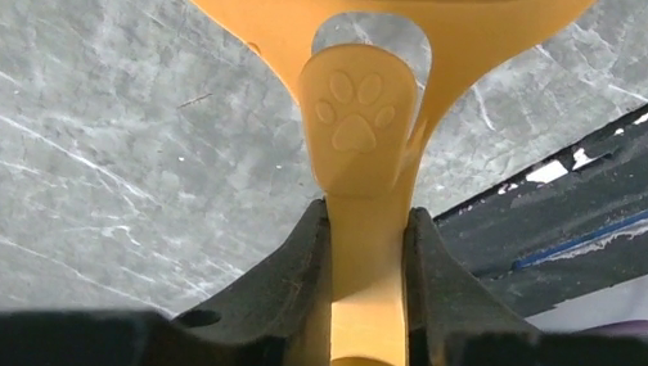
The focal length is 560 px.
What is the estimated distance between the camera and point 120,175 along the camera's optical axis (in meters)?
0.284

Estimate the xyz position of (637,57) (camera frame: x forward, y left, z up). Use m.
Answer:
(0.168, -0.103, 0.041)

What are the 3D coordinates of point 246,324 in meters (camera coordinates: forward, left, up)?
(0.072, 0.009, -0.017)

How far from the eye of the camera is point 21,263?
1.345 ft

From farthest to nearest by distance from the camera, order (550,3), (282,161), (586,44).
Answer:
(282,161) > (586,44) > (550,3)

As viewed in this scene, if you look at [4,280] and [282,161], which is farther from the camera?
[4,280]

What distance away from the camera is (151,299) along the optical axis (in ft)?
1.457

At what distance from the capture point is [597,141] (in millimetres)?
207

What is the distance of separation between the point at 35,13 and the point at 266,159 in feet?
0.337

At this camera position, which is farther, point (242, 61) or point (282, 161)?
point (282, 161)

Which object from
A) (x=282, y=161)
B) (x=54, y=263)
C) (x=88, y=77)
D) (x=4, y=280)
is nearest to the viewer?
(x=88, y=77)

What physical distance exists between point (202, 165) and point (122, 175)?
0.045 meters

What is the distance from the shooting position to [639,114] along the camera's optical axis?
7.52 inches

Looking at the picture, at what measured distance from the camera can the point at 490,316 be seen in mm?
73

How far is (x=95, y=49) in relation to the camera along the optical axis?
0.682 feet

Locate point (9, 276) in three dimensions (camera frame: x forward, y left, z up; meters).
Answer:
(0.437, 0.223, -0.066)

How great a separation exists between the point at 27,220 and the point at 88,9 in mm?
194

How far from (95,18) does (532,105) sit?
155mm

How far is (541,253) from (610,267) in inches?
1.55

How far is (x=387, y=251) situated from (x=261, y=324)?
0.191 feet

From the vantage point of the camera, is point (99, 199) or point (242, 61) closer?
point (242, 61)

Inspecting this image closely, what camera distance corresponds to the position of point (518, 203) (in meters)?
0.254

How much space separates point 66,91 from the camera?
0.233 m
